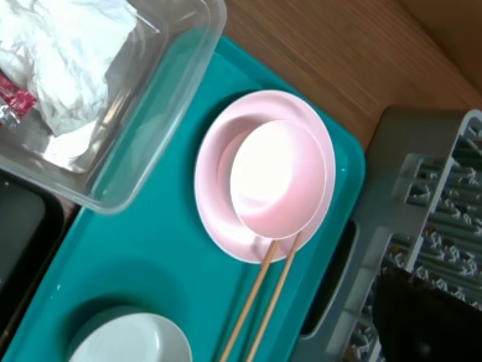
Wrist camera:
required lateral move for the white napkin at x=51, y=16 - left
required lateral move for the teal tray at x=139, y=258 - left
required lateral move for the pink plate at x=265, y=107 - right
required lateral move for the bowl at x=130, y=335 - left
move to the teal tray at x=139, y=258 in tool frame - 4.4 cm to the left, 20.7 cm down and 23.4 cm forward
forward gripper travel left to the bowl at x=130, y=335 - 19.3 cm
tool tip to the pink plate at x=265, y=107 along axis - 33.5 cm
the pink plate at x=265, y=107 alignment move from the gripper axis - 8.8 cm to the right and 8.7 cm down
